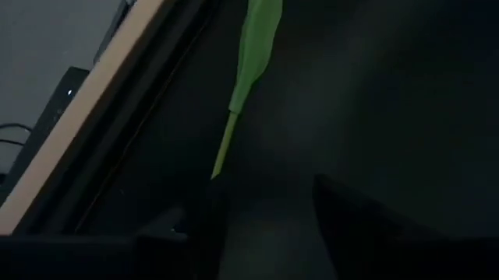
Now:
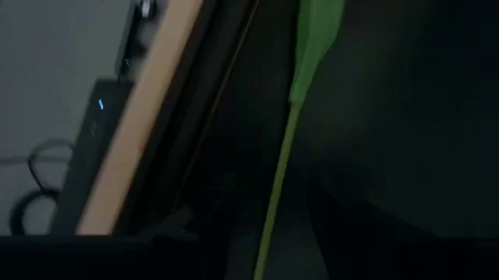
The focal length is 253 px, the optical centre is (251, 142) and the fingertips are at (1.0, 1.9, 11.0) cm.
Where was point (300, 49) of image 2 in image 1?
[240, 64]
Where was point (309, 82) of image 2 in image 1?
[246, 96]
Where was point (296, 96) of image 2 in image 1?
[234, 105]
